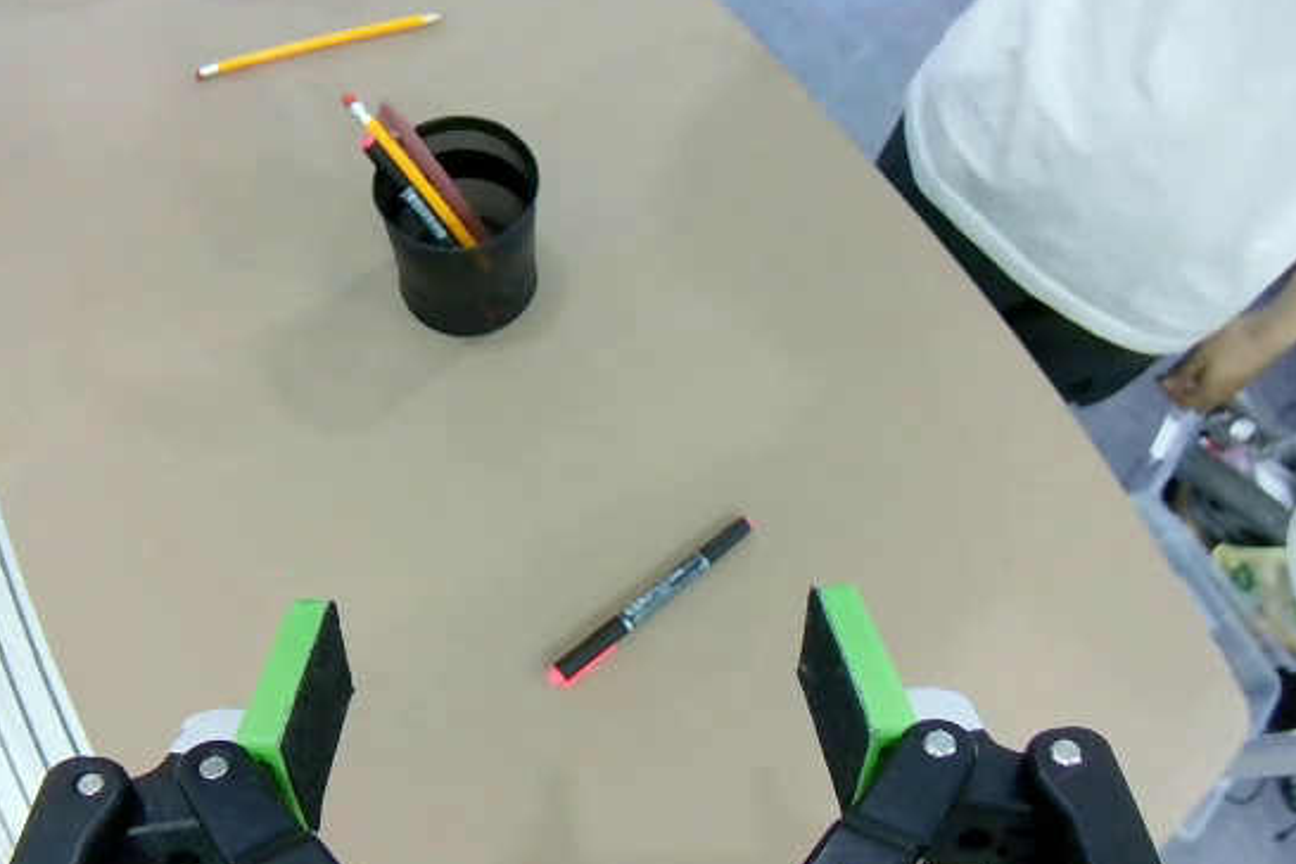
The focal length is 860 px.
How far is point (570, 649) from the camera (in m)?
0.427
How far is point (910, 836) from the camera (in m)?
0.078
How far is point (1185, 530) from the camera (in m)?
1.252
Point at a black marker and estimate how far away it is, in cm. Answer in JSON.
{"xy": [653, 601], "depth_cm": 42.7}
